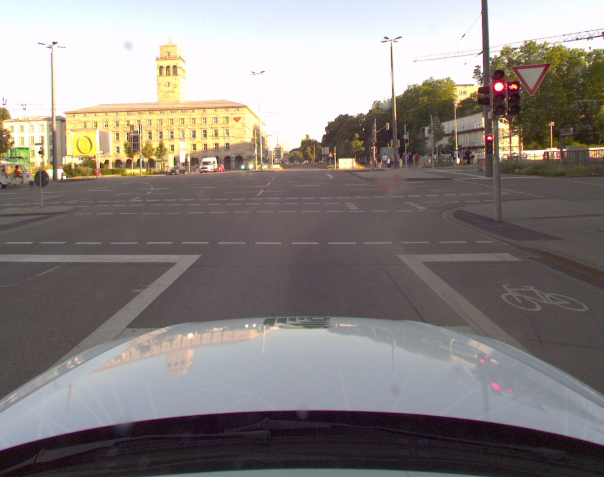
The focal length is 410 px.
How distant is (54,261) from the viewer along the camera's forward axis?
6484mm

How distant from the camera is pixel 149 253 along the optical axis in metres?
7.15

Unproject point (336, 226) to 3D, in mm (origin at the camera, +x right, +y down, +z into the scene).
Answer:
(798, -304, 9760)

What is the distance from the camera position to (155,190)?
74.4ft

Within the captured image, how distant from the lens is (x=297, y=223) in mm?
10099

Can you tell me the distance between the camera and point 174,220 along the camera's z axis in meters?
10.8

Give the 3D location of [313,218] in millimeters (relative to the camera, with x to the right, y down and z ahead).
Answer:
(268, -550, 11071)

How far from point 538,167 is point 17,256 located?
27.6 meters

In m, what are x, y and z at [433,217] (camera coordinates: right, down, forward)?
(3.46, -0.59, 11.08)

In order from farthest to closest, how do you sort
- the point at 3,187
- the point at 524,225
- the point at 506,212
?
1. the point at 3,187
2. the point at 506,212
3. the point at 524,225

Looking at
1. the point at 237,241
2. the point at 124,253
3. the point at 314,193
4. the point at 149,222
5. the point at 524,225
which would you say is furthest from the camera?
the point at 314,193

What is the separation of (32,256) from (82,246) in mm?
919

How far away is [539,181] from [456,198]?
8.22 metres

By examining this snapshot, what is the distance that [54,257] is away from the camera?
6868 millimetres

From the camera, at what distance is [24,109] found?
35937 millimetres

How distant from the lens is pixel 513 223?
9.63 m

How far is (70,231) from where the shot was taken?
9.32 meters

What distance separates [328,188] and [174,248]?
45.8ft

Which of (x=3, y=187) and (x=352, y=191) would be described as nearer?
(x=352, y=191)

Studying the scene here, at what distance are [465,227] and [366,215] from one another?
2736mm

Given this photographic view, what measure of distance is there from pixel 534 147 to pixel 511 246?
79.1 m

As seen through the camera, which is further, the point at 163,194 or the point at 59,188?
the point at 59,188

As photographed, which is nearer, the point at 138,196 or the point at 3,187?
the point at 138,196
